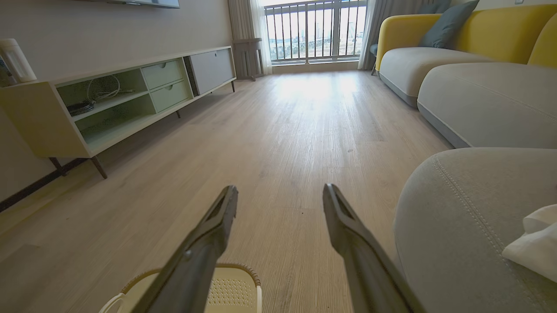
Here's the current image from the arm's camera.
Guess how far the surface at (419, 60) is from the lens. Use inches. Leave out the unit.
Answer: 57.6
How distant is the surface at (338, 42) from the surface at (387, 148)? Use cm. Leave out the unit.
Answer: 278.1
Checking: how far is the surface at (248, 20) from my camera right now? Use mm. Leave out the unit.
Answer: 3064
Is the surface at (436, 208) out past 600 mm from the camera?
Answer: No
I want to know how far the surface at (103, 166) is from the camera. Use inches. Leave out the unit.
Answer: 50.5
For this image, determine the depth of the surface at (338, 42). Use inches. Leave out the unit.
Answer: 130.0
